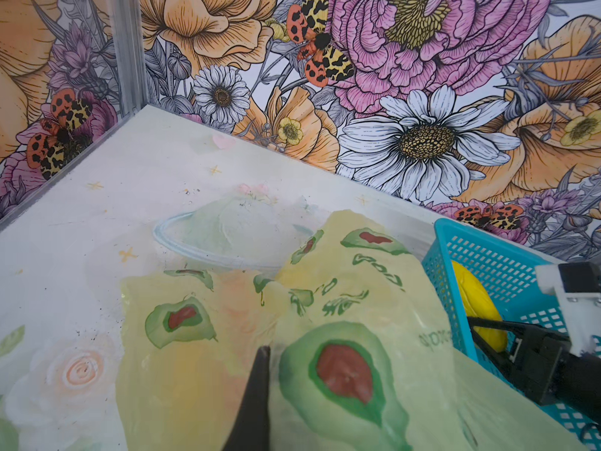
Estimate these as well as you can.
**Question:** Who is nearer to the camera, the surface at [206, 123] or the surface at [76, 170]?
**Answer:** the surface at [76, 170]

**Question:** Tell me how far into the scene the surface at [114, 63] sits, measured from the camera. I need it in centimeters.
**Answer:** 45.3 cm

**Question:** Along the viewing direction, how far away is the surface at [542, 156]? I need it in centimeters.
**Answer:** 56.4 cm

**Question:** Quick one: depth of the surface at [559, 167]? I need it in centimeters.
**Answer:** 57.7 cm

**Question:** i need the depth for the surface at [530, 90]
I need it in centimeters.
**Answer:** 48.4 cm

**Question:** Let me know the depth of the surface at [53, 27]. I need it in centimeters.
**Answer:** 31.5 cm

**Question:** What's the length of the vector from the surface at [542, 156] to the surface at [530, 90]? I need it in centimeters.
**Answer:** 14.6 cm

